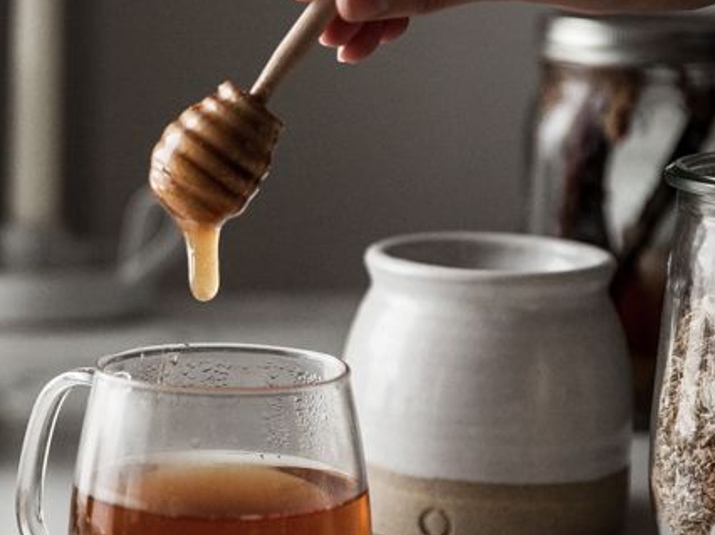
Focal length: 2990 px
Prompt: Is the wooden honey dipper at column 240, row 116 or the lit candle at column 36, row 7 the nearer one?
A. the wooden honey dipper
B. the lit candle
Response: A. the wooden honey dipper

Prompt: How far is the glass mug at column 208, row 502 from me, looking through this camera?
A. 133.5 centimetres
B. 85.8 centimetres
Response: B. 85.8 centimetres

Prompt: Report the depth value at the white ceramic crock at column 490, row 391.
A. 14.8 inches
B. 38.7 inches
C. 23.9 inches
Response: B. 38.7 inches

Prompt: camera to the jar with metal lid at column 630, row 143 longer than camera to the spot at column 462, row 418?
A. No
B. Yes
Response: B. Yes

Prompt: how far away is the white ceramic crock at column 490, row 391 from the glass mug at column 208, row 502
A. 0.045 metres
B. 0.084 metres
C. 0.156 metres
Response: C. 0.156 metres

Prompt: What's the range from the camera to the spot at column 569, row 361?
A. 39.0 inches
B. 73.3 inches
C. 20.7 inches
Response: A. 39.0 inches

